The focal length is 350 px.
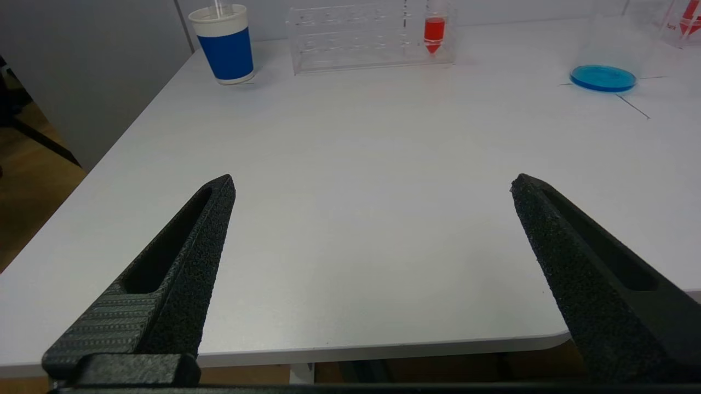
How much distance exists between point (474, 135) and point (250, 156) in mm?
241

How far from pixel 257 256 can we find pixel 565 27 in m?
0.67

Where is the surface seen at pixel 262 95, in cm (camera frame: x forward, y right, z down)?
(48.7, -11.7, -13.7)

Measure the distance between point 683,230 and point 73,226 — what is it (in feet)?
1.65

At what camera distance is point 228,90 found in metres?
0.51

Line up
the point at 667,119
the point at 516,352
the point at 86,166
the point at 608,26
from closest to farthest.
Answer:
the point at 516,352 < the point at 667,119 < the point at 608,26 < the point at 86,166

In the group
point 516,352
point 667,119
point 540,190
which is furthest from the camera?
point 667,119

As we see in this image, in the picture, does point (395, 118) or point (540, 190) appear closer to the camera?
point (540, 190)

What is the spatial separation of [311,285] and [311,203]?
0.09 metres

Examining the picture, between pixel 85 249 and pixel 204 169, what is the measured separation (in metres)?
0.12

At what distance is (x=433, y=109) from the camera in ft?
1.39

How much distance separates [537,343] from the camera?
214mm

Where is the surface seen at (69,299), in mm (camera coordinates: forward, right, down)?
(255, -202, 77)

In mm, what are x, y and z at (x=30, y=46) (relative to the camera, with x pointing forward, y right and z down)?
(737, -665, -311)

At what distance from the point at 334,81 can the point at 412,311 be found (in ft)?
1.21

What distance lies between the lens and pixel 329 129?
0.41 meters

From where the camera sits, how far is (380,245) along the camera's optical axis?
27.2 cm

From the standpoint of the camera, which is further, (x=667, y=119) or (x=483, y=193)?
(x=667, y=119)

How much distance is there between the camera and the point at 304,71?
21.29 inches

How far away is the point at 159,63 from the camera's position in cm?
75.0

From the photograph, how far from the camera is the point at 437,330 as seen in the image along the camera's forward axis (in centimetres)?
21.8

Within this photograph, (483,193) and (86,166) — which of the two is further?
(86,166)

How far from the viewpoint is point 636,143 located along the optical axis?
0.35 meters
